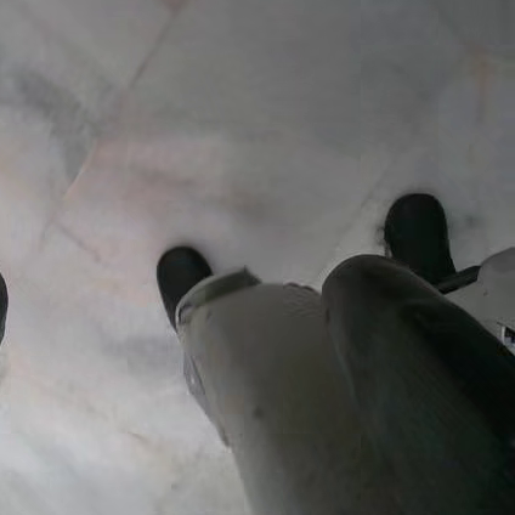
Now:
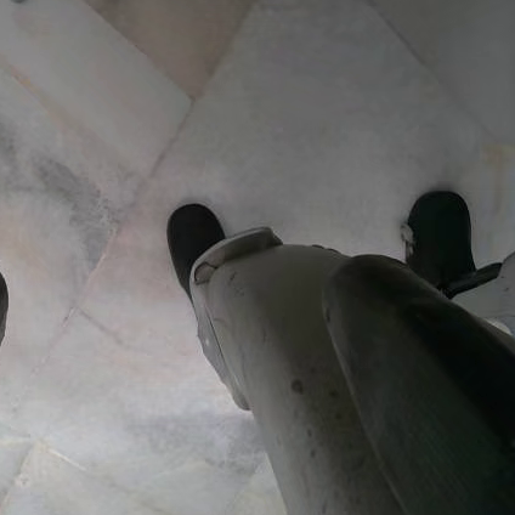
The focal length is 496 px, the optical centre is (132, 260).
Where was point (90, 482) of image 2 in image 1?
[67, 407]
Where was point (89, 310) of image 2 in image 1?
[68, 226]
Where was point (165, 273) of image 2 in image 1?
[145, 189]
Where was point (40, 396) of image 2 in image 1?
[17, 316]
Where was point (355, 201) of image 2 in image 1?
[335, 114]
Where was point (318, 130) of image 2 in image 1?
[298, 43]
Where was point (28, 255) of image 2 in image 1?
[7, 169]
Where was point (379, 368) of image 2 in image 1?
on the gripper
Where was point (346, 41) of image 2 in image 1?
out of view
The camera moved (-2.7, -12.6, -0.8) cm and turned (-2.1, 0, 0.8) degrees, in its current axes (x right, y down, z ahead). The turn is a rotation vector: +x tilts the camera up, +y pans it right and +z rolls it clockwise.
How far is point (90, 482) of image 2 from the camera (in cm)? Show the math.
Match in image 1: (67, 407)
Lens distortion: small
With the camera's turn undone = (67, 407) rotated by (2.1, 0, -0.8) degrees = (70, 388)
Disparity in y = 388 − 482 = -94 px
Pixels from centre = 388 − 260 = 128 px
Depth = (focal length × move down − pixels from centre × move ahead) / disparity = (496 × (-12.6) − 128 × (-0.8)) / (-94) = (-6249.6 − (-102.4)) / (-94) = -6147.2 / (-94) = 65.4 cm
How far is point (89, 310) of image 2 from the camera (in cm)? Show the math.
Match in image 1: (68, 226)
Lens distortion: small
With the camera's turn undone = (68, 226) rotated by (2.1, 0, -0.8) degrees = (67, 209)
Disparity in y = 209 − 310 = -101 px
Pixels from centre = 209 − 260 = -51 px
Depth = (focal length × move down − pixels from centre × move ahead) / disparity = (496 × (-12.6) − (-51) × (-0.8)) / (-101) = (-6249.6 − 40.8) / (-101) = -6290.4 / (-101) = 62.3 cm
